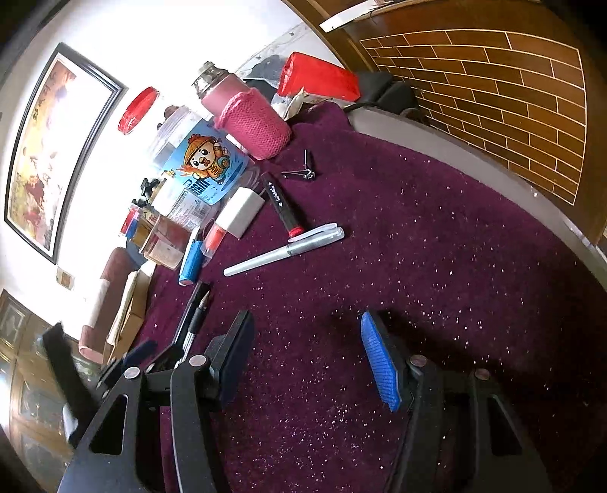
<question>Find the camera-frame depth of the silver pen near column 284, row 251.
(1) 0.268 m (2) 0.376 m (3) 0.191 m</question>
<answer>3</answer>
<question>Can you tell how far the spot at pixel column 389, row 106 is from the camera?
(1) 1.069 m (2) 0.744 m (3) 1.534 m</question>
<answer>2</answer>
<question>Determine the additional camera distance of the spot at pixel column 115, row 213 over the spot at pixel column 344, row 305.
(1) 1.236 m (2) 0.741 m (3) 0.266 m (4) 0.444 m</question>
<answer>1</answer>
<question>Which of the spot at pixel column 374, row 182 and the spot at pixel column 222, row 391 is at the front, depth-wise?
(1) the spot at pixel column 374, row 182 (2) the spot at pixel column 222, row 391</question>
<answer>2</answer>
